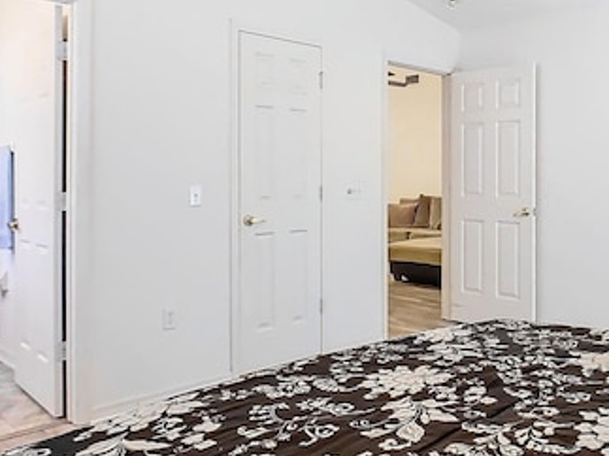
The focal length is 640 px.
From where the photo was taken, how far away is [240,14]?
12.2 ft

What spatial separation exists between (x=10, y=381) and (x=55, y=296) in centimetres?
107

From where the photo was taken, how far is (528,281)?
180 inches

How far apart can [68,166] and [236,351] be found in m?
1.35

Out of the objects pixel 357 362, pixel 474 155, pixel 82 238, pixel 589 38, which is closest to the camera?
pixel 357 362

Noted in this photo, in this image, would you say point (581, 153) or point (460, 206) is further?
point (460, 206)

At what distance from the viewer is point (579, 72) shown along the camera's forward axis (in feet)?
13.9

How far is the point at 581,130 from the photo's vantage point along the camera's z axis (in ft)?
14.0

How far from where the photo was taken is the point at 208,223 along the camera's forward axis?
12.1 feet

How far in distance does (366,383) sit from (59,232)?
2284mm

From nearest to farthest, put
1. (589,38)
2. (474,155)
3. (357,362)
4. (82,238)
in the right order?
(357,362) < (82,238) < (589,38) < (474,155)

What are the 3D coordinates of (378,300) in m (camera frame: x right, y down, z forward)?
(0.53, 0.51, 4.52)

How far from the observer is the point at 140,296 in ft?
11.4

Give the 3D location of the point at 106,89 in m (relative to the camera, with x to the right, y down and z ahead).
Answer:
(-0.95, -0.69, 3.32)

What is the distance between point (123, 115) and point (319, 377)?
2.15 m

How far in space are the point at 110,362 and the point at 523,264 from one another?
286cm

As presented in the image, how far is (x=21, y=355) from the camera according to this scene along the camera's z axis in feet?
13.3

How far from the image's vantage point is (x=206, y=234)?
12.1 feet

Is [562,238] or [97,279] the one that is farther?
[562,238]

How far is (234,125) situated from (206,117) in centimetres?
18

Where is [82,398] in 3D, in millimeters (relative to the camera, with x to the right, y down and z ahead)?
(-1033, 807, 3330)

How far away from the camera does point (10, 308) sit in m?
4.30

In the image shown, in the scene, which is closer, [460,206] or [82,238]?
[82,238]
